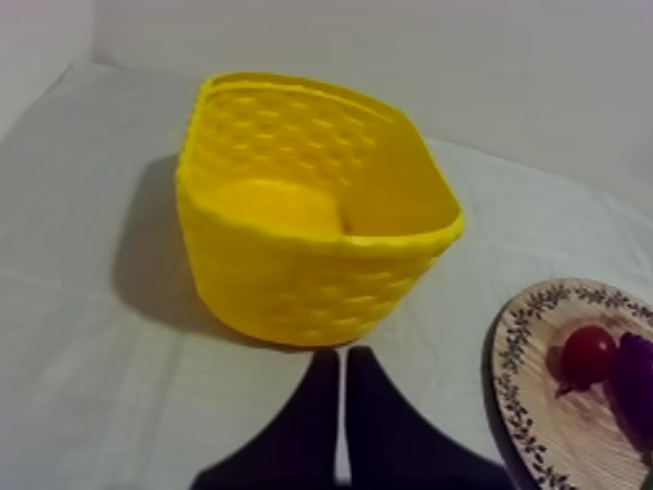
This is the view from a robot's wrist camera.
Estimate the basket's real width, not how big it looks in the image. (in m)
0.165 m
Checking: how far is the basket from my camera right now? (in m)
0.486 m
